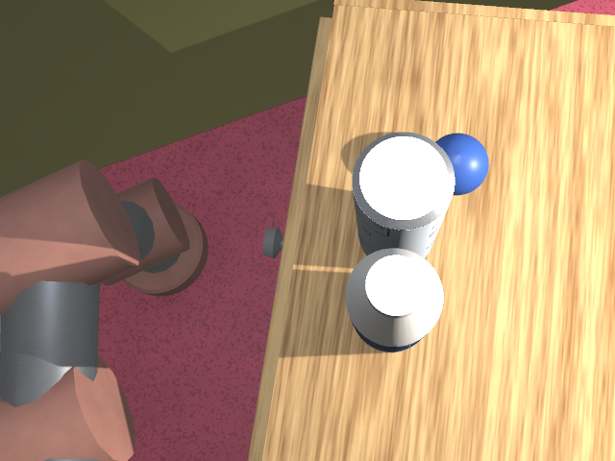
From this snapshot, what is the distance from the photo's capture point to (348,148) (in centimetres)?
48.1

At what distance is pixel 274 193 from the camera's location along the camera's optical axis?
0.841m

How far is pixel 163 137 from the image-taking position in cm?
183.9

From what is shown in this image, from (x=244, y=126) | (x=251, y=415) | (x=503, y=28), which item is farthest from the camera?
(x=244, y=126)

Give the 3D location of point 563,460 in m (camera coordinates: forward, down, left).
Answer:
(0.419, 0.148, -0.165)

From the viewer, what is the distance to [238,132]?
0.866m

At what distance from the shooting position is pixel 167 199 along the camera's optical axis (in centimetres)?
74.4

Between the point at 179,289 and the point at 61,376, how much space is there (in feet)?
1.127

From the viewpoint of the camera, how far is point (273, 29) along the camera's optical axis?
188.0 centimetres

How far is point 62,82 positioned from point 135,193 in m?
1.384

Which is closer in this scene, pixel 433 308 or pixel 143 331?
pixel 433 308

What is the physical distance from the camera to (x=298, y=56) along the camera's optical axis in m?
1.853

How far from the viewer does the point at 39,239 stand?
45.2 centimetres

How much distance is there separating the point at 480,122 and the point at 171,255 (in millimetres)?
384

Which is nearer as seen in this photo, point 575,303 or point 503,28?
point 575,303

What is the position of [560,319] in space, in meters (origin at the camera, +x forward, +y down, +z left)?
(0.439, 0.060, -0.171)

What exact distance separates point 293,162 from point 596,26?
1.436 ft
